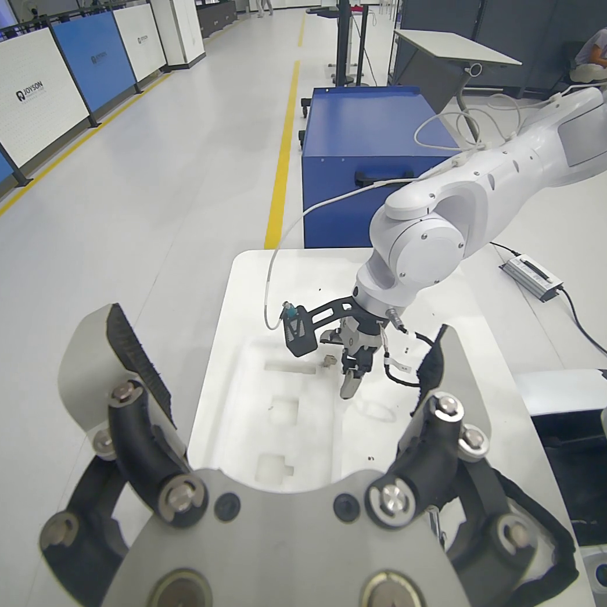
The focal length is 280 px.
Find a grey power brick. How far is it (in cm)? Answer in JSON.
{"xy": [531, 278], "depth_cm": 137.1}
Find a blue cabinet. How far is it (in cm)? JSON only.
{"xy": [365, 134], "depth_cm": 74.5}
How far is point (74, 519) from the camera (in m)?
0.062
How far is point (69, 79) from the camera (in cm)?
286.1
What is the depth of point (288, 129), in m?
2.804
